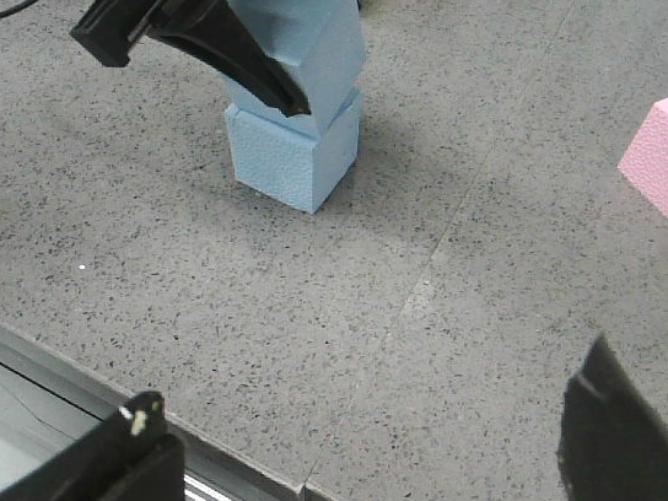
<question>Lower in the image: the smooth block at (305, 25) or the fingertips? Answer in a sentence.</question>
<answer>In the image, the fingertips appear lower than the smooth block at (305, 25).</answer>
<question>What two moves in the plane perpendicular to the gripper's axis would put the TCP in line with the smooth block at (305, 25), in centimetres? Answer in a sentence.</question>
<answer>Go 2.9 cm to the left and 7.7 cm up.</answer>
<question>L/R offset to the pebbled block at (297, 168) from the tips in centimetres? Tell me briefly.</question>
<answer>Maybe 3.9 cm to the left.</answer>
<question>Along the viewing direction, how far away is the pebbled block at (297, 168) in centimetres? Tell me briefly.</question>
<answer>Around 35.9 cm.</answer>
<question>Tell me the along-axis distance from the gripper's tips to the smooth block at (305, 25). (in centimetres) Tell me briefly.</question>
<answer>About 22.5 cm along the axis.</answer>
